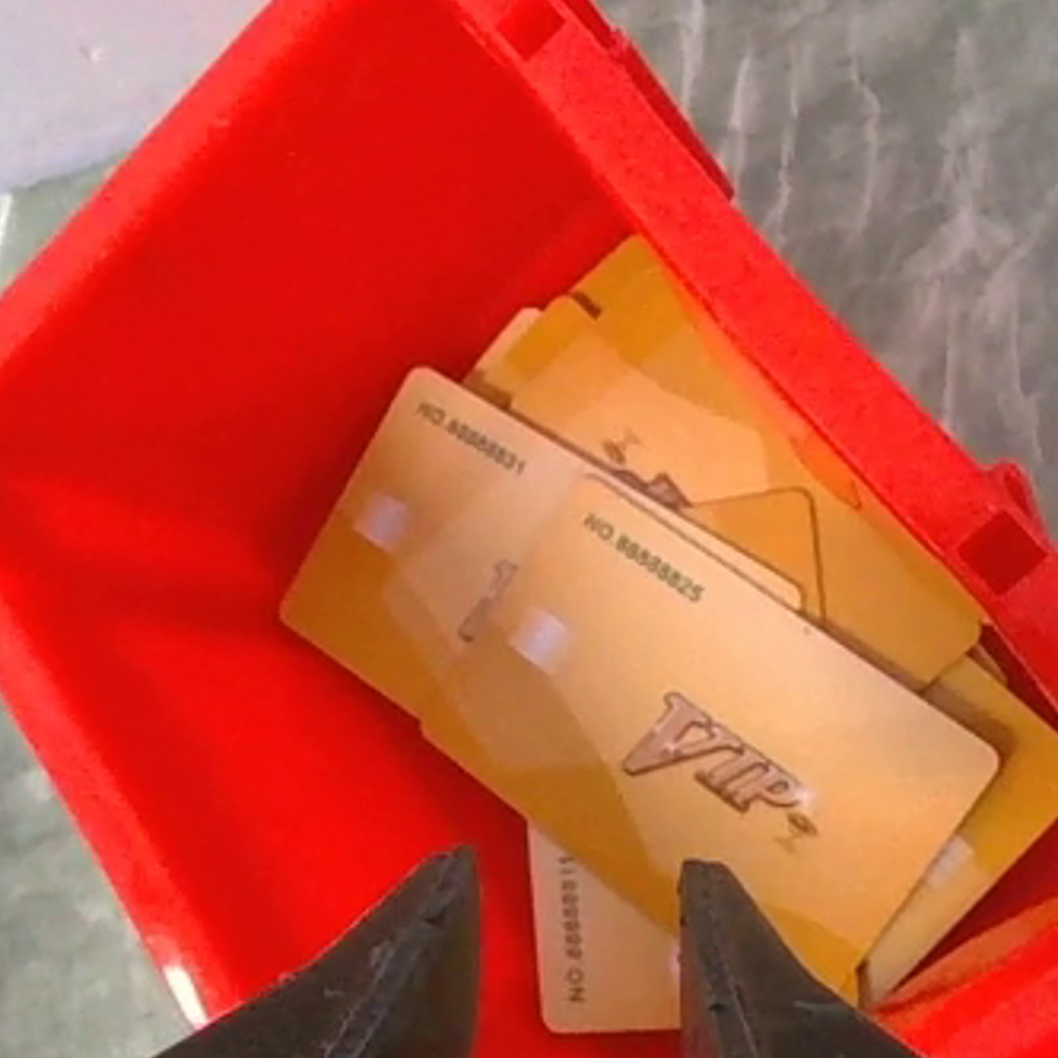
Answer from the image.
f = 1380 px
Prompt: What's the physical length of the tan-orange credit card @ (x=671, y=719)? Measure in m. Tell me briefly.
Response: Roughly 0.086 m at its longest.

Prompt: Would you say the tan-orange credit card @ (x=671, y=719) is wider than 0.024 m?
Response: yes

